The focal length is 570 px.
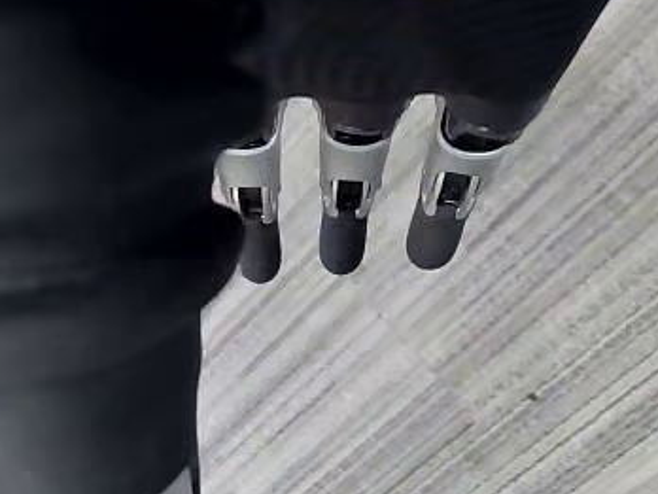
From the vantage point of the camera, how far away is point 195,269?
0.194 ft

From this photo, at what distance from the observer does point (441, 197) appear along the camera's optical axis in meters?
0.165

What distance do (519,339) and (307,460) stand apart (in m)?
0.264

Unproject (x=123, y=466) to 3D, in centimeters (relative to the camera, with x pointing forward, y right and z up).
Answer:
(5.5, -2.1, -2.2)

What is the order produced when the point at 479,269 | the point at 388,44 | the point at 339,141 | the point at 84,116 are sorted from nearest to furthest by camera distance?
1. the point at 84,116
2. the point at 388,44
3. the point at 339,141
4. the point at 479,269

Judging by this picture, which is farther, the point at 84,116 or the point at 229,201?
the point at 229,201

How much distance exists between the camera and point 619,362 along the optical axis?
0.505m

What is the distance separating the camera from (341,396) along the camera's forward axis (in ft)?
2.024

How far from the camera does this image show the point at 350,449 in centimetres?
59.4

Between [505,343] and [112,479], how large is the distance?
1.769 feet

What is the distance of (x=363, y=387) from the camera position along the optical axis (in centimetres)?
60.8

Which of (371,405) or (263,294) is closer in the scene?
(371,405)

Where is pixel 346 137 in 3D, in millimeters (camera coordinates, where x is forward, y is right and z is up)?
(156, 5, 28)

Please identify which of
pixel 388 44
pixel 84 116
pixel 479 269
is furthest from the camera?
pixel 479 269

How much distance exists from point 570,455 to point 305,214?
1.295ft

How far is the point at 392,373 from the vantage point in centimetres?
59.7

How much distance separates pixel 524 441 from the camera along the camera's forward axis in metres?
0.519

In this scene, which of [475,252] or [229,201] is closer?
[229,201]

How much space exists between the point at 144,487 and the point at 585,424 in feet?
1.728

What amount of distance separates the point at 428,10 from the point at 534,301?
20.26 inches

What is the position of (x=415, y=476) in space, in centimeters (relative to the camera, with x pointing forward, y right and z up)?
(55.4, 8.8, -23.2)

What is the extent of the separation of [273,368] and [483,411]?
251 mm

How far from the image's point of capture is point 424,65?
0.091 m
